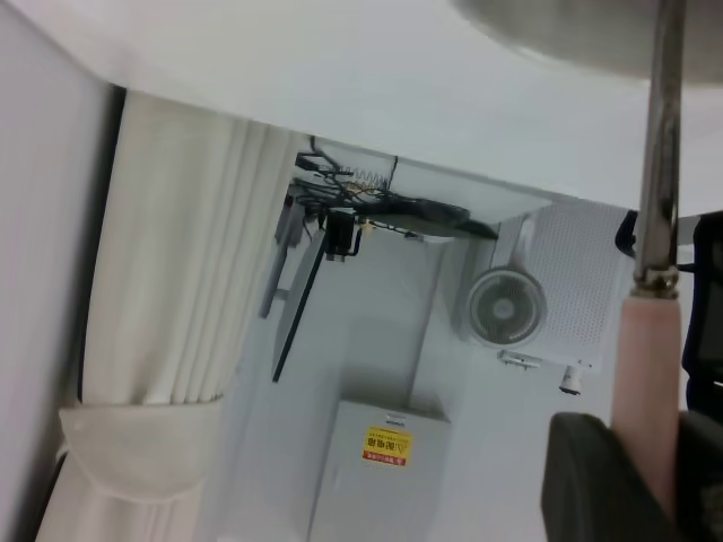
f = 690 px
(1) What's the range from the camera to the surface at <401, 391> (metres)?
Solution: 3.201 metres.
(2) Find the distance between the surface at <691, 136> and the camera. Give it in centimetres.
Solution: 42.0 centimetres.
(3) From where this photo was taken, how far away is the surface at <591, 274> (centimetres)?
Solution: 283.9 centimetres.
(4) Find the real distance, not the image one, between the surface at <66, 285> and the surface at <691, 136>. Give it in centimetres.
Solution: 50.9 centimetres.
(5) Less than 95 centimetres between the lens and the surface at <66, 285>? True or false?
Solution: True.
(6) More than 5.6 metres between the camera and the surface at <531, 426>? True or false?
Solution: False.
